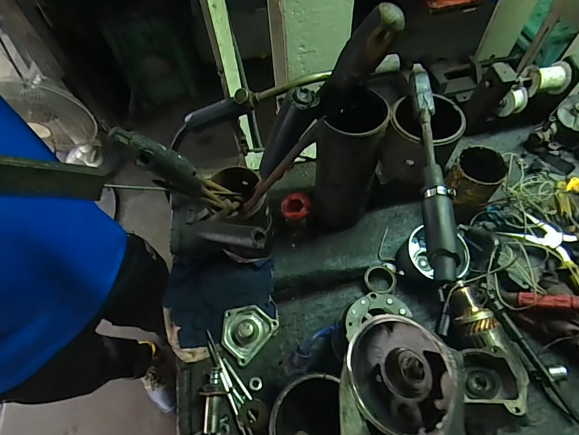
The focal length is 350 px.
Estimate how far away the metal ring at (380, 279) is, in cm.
54.7
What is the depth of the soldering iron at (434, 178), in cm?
37.4
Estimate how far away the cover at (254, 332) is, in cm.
51.3
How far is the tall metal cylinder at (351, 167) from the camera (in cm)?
51.7
